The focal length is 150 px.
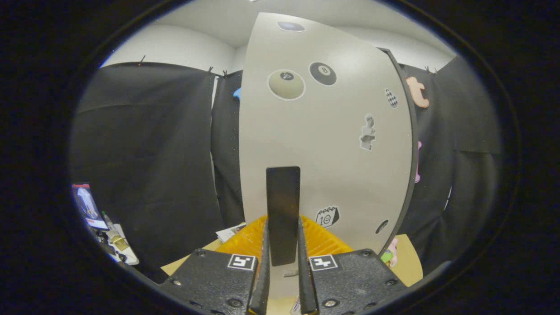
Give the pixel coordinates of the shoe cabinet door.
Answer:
[332, 144]

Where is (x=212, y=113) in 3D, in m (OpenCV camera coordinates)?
(-0.569, -0.429, 1.110)

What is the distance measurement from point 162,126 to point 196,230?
3.171 feet

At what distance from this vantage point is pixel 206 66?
1243 mm

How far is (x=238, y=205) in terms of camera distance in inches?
42.97

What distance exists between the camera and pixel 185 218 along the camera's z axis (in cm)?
88.4

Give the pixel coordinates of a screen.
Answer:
[88,205]

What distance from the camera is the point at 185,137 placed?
0.923m

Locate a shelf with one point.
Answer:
[118, 245]

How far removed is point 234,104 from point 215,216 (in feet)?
3.577

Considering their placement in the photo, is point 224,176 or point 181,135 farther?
point 224,176

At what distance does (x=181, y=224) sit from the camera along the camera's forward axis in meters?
0.840

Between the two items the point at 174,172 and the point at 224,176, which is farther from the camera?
the point at 224,176

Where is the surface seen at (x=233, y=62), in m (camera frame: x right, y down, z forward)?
(-0.635, -1.486, 1.535)

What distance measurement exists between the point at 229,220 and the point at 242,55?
7.318 ft

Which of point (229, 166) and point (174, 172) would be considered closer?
point (174, 172)

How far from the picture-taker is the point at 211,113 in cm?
111.3

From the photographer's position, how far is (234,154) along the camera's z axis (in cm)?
106.8

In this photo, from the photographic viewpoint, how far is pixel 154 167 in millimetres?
727

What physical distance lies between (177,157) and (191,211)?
0.495 metres
